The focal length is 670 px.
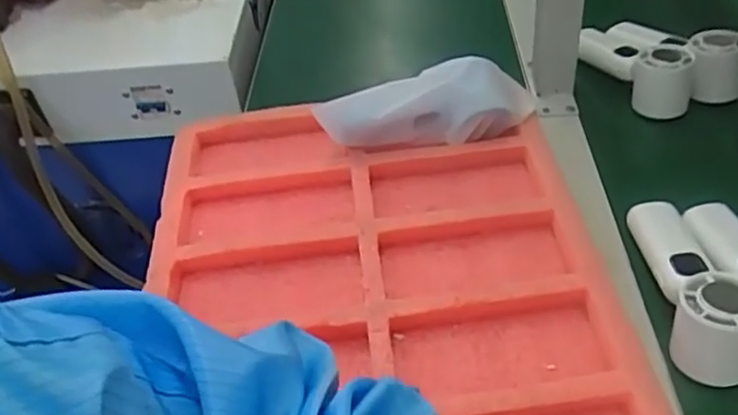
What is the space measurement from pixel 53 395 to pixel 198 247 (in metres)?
0.290

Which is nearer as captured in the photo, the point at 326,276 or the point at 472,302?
the point at 472,302

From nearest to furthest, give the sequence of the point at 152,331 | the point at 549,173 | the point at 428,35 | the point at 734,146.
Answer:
the point at 152,331 < the point at 549,173 < the point at 734,146 < the point at 428,35

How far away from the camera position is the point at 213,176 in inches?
22.90

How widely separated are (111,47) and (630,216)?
0.582 m

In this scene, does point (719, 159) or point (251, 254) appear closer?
point (251, 254)

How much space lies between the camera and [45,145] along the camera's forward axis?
790mm

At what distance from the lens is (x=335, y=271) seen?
52.1 centimetres

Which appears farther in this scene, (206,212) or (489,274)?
(206,212)

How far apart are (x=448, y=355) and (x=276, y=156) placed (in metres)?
0.246

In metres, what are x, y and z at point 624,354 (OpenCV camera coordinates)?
(0.165, 0.095, 0.420)

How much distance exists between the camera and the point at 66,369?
0.238 meters

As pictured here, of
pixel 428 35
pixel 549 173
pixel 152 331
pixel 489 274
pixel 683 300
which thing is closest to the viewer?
pixel 152 331

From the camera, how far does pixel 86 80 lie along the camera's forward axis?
744 mm

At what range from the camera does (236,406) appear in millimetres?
293

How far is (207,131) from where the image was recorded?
2.021 feet

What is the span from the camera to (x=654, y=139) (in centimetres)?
65.6

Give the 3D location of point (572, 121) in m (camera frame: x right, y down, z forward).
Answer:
(0.205, -0.086, 0.654)

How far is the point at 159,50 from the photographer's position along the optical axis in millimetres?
745

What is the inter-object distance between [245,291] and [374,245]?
0.109 meters

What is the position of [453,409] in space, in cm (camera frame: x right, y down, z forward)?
(5.2, 12.2, 40.5)

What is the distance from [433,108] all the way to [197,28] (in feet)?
1.130

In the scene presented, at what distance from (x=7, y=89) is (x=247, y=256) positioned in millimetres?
399
